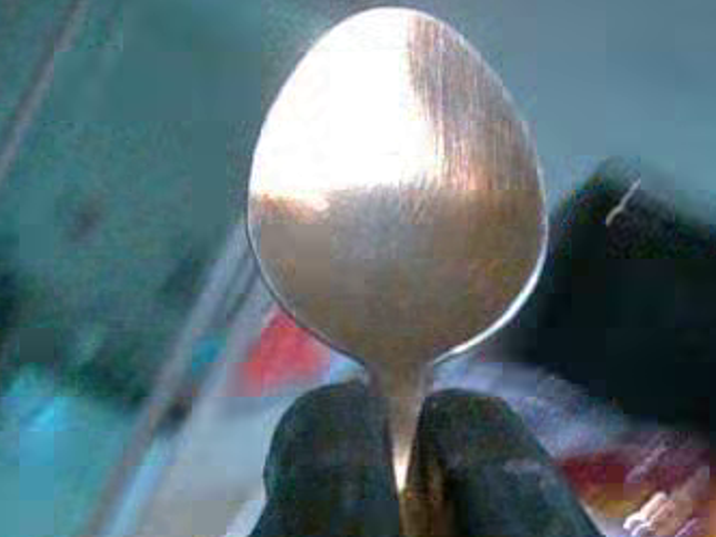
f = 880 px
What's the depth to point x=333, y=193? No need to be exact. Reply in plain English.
The camera is separated from point x=333, y=193 by 113 mm.

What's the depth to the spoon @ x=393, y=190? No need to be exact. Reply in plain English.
The camera is separated from the spoon @ x=393, y=190 by 114 mm.

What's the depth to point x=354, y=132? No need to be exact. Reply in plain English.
The camera is separated from point x=354, y=132 by 114 mm.

